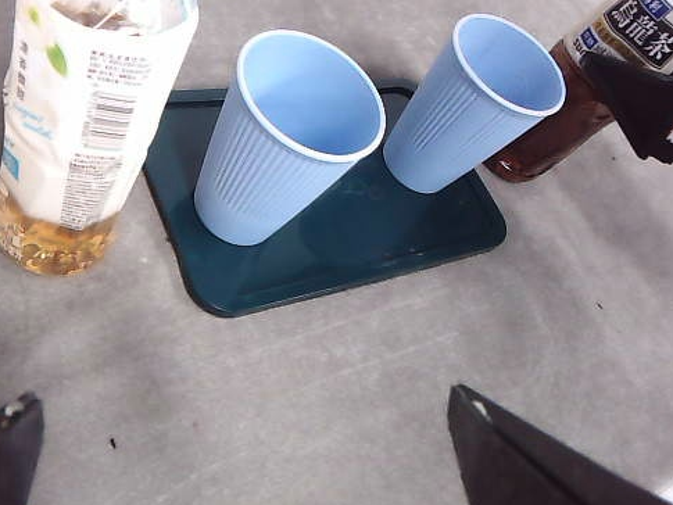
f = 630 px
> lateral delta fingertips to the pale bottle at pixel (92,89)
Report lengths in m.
It's 0.06 m to the left.
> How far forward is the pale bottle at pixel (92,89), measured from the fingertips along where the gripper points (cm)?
Looks like 12 cm.
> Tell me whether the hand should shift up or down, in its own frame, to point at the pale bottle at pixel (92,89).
It's up in the gripper's frame.
